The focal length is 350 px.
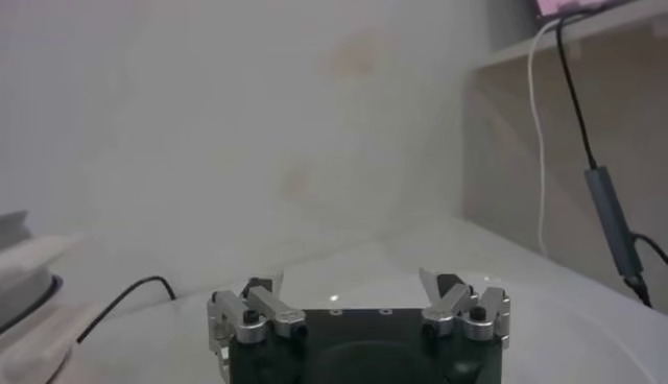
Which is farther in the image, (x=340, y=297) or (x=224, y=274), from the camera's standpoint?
(x=224, y=274)

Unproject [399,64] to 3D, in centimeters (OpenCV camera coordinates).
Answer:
(10.6, -22.8, 58.2)

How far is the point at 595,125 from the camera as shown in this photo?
0.632 m

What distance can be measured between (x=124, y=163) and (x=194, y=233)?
6.15 inches

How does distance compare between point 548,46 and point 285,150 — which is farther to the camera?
point 285,150

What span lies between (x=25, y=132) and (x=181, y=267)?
0.310 m

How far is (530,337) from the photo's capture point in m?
0.288

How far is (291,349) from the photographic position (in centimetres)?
14.0

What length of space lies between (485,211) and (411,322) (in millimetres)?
570

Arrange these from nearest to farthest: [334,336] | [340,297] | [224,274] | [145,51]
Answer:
[334,336]
[340,297]
[145,51]
[224,274]

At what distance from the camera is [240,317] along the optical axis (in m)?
0.149

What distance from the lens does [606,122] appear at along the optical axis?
2.065ft

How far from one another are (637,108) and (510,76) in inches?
9.36

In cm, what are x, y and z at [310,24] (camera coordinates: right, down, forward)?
(-4.2, -27.7, 54.5)

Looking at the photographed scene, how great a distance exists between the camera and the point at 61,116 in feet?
1.710

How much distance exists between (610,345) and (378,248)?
36.2cm

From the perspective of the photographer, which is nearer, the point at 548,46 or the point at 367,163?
the point at 548,46

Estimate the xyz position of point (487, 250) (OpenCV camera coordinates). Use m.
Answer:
(0.210, 0.073, 0.477)

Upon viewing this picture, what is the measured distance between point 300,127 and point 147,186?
10.45 inches

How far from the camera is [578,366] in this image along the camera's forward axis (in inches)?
9.76

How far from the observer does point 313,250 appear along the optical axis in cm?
61.7

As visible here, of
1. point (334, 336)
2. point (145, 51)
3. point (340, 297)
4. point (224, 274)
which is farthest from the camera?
point (224, 274)

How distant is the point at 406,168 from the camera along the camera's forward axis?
61.9 cm
